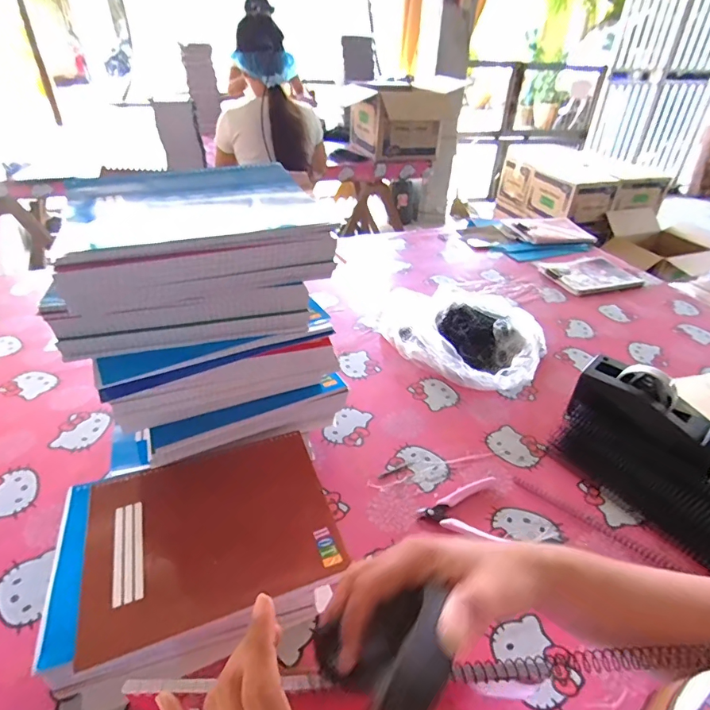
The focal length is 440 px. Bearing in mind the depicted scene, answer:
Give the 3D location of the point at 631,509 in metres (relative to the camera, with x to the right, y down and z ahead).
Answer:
(0.370, 0.206, 0.590)

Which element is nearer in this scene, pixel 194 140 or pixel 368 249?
pixel 368 249

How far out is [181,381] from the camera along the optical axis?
0.488m

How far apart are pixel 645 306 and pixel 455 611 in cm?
106.1

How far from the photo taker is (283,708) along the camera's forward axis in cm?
21.1

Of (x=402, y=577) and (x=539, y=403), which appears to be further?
(x=539, y=403)

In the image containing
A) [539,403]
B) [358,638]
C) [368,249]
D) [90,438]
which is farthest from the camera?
[368,249]

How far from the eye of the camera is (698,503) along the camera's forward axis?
0.558 m

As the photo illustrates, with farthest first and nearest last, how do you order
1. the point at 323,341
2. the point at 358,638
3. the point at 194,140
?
the point at 194,140 > the point at 323,341 > the point at 358,638

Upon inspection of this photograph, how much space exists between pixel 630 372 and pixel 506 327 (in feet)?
0.805

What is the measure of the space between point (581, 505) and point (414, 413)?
0.883ft

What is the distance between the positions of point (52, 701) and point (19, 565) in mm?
168

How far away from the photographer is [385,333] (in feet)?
2.937

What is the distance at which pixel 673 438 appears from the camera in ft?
2.024

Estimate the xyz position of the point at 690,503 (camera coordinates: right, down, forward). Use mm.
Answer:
(424, 187, 558)

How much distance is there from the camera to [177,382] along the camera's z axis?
486mm

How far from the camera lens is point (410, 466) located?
2.104 feet

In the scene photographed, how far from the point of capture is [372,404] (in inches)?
29.18

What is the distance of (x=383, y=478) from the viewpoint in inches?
24.60

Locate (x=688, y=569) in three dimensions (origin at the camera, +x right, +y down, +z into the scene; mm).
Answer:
(397, 255, 527)

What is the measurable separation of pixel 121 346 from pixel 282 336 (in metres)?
0.165

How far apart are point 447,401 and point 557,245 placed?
0.822 metres

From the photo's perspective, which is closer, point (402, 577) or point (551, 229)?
point (402, 577)
